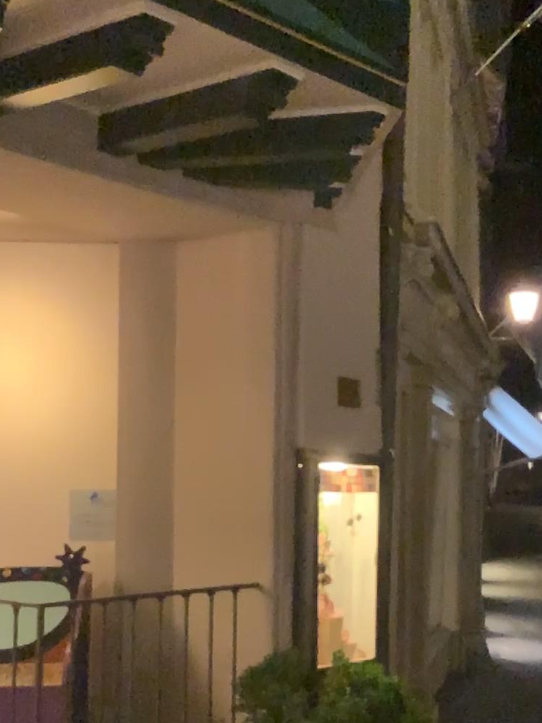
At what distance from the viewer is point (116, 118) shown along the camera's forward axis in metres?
4.14

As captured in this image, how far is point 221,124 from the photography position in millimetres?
4226

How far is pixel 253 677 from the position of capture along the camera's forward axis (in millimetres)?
4673

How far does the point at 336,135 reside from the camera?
14.7ft

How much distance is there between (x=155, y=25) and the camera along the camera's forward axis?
356 centimetres

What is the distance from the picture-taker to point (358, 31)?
4.18 m
